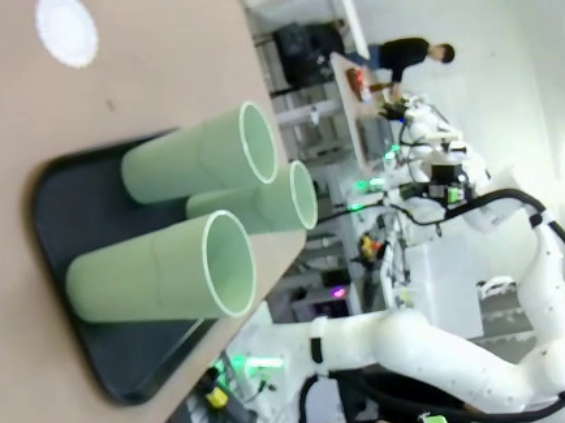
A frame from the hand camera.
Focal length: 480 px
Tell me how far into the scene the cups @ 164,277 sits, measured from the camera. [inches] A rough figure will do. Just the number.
14

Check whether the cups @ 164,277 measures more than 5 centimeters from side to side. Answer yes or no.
yes

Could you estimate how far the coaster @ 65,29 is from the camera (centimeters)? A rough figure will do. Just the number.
45

